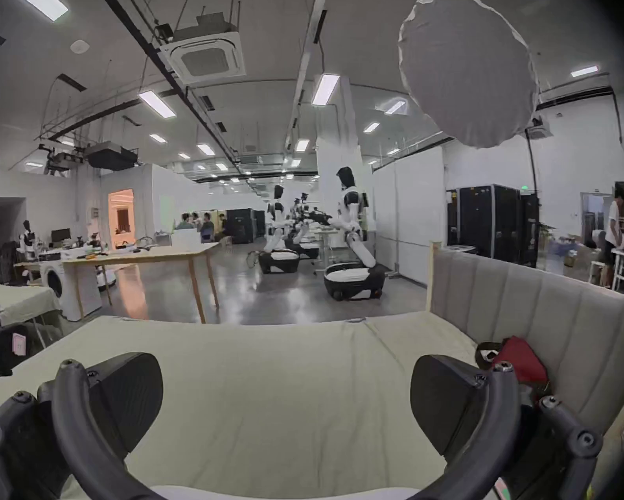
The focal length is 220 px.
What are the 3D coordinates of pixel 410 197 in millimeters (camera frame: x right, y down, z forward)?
(1403, -728, 2944)

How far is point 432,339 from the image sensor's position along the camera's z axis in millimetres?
826

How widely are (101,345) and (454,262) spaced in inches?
67.69

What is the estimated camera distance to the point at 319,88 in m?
3.534

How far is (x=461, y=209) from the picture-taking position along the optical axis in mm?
3681

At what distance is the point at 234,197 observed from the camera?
712.3 cm

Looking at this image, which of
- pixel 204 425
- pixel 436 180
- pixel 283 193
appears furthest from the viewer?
pixel 283 193

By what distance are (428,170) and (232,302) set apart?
297.9 cm

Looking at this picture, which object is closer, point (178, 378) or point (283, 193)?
point (178, 378)

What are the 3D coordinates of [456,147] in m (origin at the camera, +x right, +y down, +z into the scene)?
(5.175, -3.547, 6.328)

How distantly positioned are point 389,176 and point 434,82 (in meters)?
2.531

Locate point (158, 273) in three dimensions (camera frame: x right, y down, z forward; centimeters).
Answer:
(-341.9, 52.2, 418.6)

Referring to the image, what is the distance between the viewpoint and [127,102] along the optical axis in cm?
288.2

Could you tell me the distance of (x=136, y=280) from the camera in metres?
3.498

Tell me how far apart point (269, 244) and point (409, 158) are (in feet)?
8.902

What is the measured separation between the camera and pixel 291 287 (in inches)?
125.55

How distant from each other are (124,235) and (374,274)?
24.951ft

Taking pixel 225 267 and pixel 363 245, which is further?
pixel 225 267

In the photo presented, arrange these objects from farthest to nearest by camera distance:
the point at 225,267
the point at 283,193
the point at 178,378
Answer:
the point at 225,267 > the point at 283,193 > the point at 178,378

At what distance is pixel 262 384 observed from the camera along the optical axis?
2.068 ft

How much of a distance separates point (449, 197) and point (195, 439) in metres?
5.030

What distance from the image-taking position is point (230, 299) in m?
2.716

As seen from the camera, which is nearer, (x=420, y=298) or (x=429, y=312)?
(x=429, y=312)
